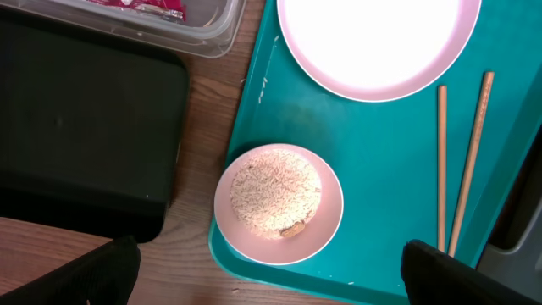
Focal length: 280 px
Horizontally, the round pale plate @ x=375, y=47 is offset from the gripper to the right.
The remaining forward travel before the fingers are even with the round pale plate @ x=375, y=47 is 22.0cm.
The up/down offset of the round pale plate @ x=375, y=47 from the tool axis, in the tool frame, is 4.7cm up.
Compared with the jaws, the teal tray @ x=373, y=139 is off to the right.
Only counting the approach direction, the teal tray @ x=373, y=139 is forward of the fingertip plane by 19.9cm.
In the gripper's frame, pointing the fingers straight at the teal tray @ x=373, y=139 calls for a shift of 10.9cm right and 4.3cm down.
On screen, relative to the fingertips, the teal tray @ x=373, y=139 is higher.
